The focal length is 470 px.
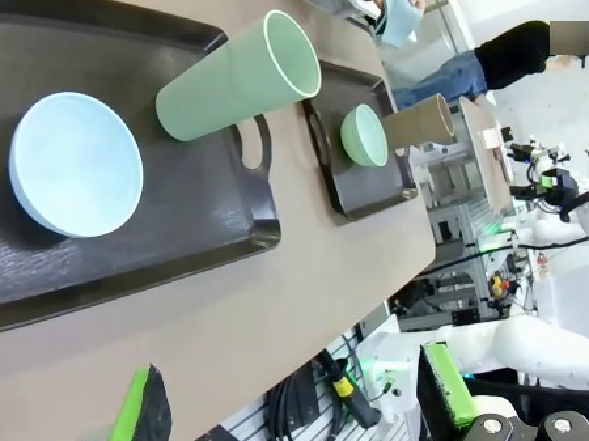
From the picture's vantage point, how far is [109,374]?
0.393 meters

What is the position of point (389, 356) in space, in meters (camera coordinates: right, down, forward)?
(0.214, 0.304, 1.020)

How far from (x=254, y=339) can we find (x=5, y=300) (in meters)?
0.351

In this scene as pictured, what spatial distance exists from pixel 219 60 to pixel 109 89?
0.421 ft

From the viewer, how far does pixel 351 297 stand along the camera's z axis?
2.813 ft

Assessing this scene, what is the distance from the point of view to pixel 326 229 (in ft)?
2.726

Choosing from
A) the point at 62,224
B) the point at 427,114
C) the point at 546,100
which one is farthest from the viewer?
the point at 546,100

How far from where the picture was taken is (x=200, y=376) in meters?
0.501

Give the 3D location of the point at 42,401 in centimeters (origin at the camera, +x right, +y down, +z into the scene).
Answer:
(-19.8, 14.8, 32.4)

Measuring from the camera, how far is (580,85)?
3.467 m

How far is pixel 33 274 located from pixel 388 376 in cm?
86.6

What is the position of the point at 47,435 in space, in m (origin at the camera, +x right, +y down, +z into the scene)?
(-0.194, 0.176, 0.319)

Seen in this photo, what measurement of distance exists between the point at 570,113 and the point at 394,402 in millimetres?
3555

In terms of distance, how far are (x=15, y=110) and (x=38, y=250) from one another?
12.5 centimetres

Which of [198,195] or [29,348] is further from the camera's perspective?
[198,195]

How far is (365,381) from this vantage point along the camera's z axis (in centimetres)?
104.4

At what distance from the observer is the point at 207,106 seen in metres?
0.467

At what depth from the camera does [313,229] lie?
78.9 cm

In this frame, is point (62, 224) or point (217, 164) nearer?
point (62, 224)

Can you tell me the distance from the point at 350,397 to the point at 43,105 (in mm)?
891

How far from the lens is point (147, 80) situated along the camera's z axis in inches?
20.72

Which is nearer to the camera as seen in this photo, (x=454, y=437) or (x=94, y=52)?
(x=454, y=437)

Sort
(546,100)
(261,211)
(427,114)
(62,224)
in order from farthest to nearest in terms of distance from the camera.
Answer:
(546,100), (427,114), (261,211), (62,224)
